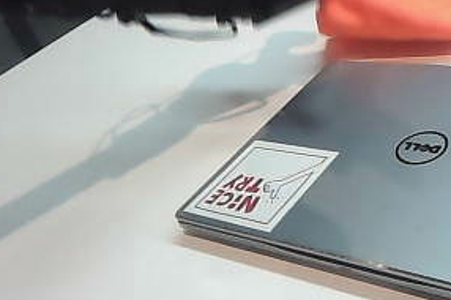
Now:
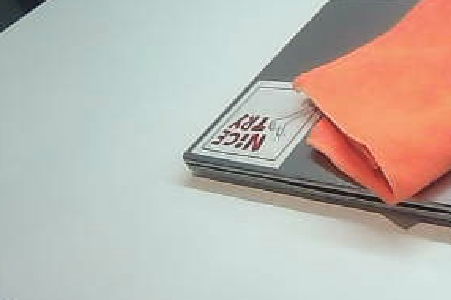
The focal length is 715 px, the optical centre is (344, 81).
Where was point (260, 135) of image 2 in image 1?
[254, 196]
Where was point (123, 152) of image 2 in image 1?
[115, 205]
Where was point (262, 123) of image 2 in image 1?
[256, 185]
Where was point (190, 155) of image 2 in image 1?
[182, 213]
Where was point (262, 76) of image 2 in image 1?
[258, 137]
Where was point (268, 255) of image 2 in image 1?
out of view
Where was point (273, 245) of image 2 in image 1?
out of view
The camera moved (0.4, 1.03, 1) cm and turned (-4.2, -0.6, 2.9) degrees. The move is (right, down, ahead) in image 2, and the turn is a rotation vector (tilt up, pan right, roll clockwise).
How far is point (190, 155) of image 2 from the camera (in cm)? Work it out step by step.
Same point in image 1: (182, 213)
Lens distortion: small
Corrected for the turn = (182, 213) rotated by (4.2, 0.6, -2.9) degrees = (197, 167)
Parallax in y = 167 - 155 = 12 px
Pixels from centre = 167 - 81 = 86 px
Depth = (focal length · move down - pixels from centre · move ahead) / parallax = (715 · 1.03 - 86 · 1) / 12 = (736.45 - 86) / 12 = 650.45 / 12 = 54.2 cm
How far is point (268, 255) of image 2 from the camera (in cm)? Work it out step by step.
Same point in image 1: out of view, so can't triangulate
Depth ≈ 45.4 cm
